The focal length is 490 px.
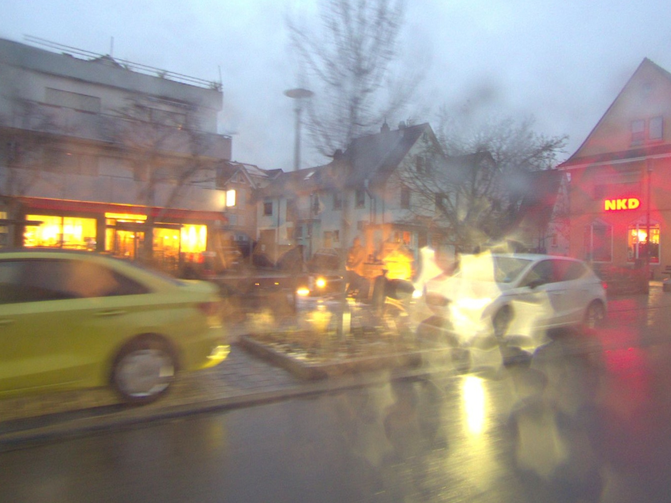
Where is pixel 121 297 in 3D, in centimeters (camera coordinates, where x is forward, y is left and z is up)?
(459, 203, -42)

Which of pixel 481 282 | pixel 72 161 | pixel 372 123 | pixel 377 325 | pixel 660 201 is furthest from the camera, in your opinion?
pixel 660 201

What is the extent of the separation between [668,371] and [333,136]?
31.5 m

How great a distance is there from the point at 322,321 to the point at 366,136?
2721 mm

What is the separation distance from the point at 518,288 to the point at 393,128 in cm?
336

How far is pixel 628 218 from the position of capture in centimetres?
3176

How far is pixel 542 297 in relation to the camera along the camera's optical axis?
867 cm

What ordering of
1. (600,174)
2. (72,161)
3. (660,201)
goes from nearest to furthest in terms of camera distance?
(72,161) → (660,201) → (600,174)

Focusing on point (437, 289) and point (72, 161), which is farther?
point (72, 161)

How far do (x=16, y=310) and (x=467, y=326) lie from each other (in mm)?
6139

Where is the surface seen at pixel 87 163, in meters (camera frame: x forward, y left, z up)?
(23.65, 12.25, 4.18)

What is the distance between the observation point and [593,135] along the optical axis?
33.5m

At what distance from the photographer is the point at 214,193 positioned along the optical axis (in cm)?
2640

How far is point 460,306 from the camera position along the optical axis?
7.97 metres

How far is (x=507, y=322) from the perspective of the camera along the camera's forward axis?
27.2 ft

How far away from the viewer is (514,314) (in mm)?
8270

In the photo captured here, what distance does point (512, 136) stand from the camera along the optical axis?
17.6 m

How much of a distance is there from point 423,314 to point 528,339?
1.75 metres

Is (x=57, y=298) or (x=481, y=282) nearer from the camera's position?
(x=57, y=298)

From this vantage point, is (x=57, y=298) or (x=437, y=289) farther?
(x=437, y=289)

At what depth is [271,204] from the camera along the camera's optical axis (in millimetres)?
47729

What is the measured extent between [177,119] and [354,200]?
29.4 metres

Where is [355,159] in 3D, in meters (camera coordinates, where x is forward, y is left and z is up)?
(7.31, -0.29, 1.31)
